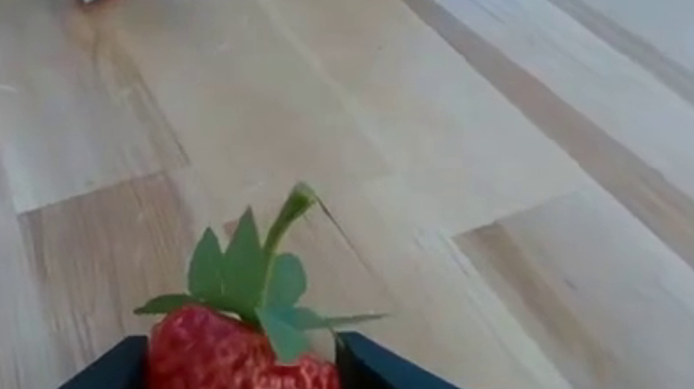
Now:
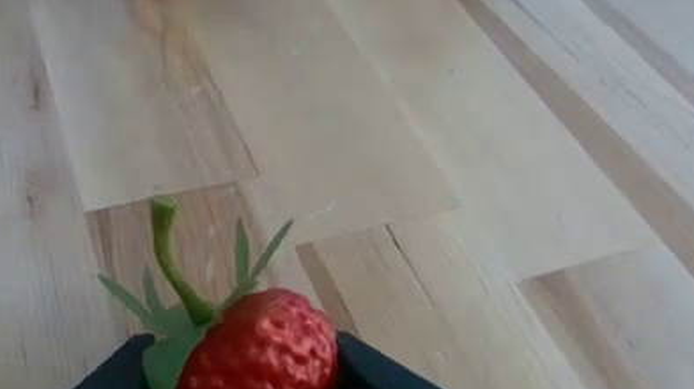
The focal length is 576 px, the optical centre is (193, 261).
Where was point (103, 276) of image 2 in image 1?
[33, 273]
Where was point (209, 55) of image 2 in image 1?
[140, 60]
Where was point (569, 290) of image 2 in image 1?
[505, 240]
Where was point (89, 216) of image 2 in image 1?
[21, 217]
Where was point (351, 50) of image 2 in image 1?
[279, 40]
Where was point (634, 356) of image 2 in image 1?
[577, 297]
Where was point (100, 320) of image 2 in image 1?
[29, 315]
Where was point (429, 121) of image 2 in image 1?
[358, 96]
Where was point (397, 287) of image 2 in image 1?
[329, 254]
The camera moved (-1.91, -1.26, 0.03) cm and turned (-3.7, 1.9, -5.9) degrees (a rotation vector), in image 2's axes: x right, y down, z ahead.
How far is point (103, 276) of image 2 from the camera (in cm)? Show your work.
Match in image 1: (33, 273)
Lens distortion: small
With the camera's turn undone = (33, 273) rotated by (3.7, -1.9, 5.9) degrees = (13, 218)
Disparity in x = 13 − 103 = -90 px
Pixels from centre = 13 − 193 = -180 px
Depth = (focal length × move right − pixels from centre × move ahead) ÷ disparity = (576 × (-1.91) − (-180) × 0.03) ÷ (-90) = (-1100.16 − (-5.4)) ÷ (-90) = -1094.76 ÷ (-90) = 12.2 cm
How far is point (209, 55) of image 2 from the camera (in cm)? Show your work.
Match in image 1: (140, 60)
Lens distortion: small
With the camera's turn undone = (140, 60) rotated by (3.7, -1.9, 5.9) degrees = (143, 11)
Disparity in x = 143 − 209 = -66 px
Pixels from centre = 143 − 193 = -50 px
Depth = (focal length × move right − pixels from centre × move ahead) ÷ disparity = (576 × (-1.91) − (-50) × 0.03) ÷ (-66) = (-1100.16 − (-1.5)) ÷ (-66) = -1098.66 ÷ (-66) = 16.6 cm
